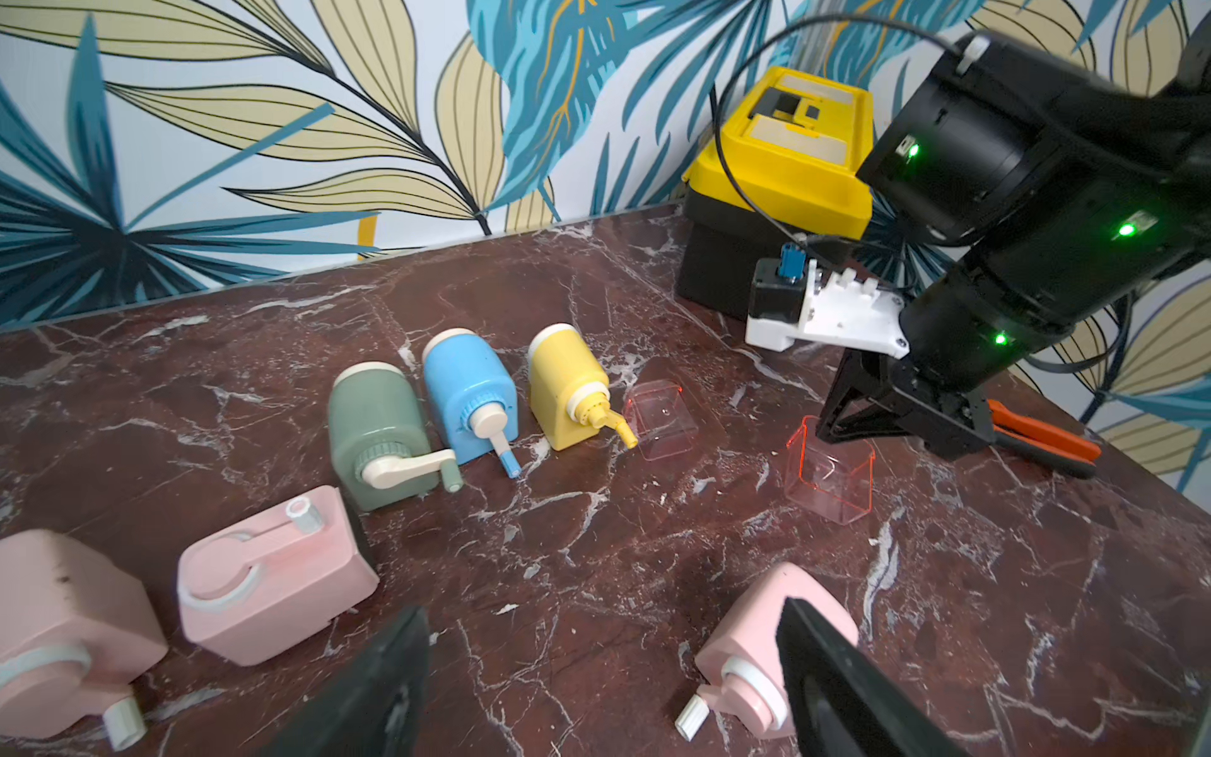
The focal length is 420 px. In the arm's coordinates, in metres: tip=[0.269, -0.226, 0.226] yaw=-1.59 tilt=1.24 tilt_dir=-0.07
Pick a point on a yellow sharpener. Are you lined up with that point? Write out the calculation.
Yellow sharpener: at (569, 382)
Spot straight below the gripper: (546, 737)
Gap right in the picture ~ -0.006 m, after correcting for the viewing angle (in raw pixels, the point is right of the landing spot)
Gap up in the picture ~ 0.189 m
Picture right, in the arm's axes = (cos(yaw), sin(yaw)) = (cos(-1.59), sin(-1.59)) = (-0.019, -1.000)
Picture up, in the arm's axes = (-sin(yaw), cos(yaw)) = (1.000, -0.019)
Move = gap right * picture right + gap up * picture up = -0.006 * (-0.019, -1.000) + 0.189 * (1.000, -0.019) = (0.189, 0.002) m
Target = tip + move = (0.269, -0.226) + (0.189, 0.002) = (0.458, -0.224) m
Distance to move = sqrt(0.189**2 + 0.002**2) = 0.189 m
Lined up (within 0.02 m)? 0.189 >= 0.02, so no
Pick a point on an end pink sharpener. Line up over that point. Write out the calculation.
End pink sharpener: at (271, 576)
Spot straight below the gripper: (546, 737)
Gap right in the picture ~ -0.155 m
Gap up in the picture ~ 0.055 m
Picture right, in the arm's axes = (cos(yaw), sin(yaw)) = (cos(-1.59), sin(-1.59)) = (-0.019, -1.000)
Picture up, in the arm's axes = (-sin(yaw), cos(yaw)) = (1.000, -0.019)
Move = gap right * picture right + gap up * picture up = -0.155 * (-0.019, -1.000) + 0.055 * (1.000, -0.019) = (0.058, 0.154) m
Target = tip + move = (0.269, -0.226) + (0.058, 0.154) = (0.327, -0.072) m
Distance to move = sqrt(0.058**2 + 0.154**2) = 0.165 m
Lined up before moving (within 0.02 m)? 0.165 >= 0.02, so no
